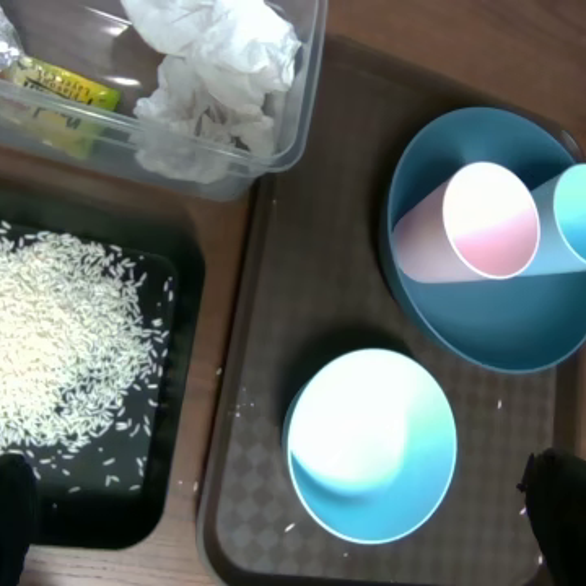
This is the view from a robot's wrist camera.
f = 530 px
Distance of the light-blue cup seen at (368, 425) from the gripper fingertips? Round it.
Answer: 0.29 m.
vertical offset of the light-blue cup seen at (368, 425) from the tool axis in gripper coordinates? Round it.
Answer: 0.18 m down.
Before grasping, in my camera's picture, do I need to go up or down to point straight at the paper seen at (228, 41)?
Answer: Up.
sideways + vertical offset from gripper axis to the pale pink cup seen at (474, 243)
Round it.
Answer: 0.14 m to the right, 0.06 m down.
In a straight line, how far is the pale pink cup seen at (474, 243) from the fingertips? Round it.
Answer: 0.32 m.
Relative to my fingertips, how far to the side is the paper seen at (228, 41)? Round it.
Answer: 0.03 m to the left.
